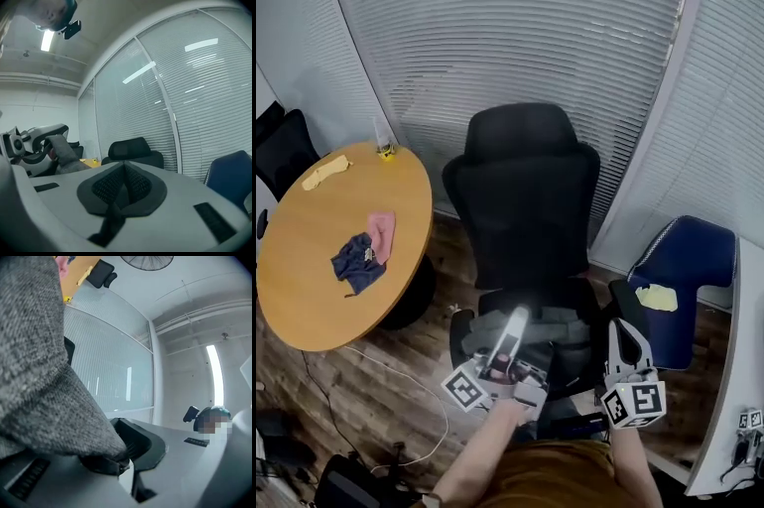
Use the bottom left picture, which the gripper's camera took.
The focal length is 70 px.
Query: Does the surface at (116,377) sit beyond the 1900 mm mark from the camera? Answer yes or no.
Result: no
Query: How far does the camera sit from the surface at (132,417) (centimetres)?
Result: 99.1 cm
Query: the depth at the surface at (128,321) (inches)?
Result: 44.2 in
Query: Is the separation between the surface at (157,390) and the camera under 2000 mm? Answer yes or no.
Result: yes
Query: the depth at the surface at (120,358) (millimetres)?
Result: 925 mm
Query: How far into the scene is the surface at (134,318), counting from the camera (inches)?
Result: 50.3 in
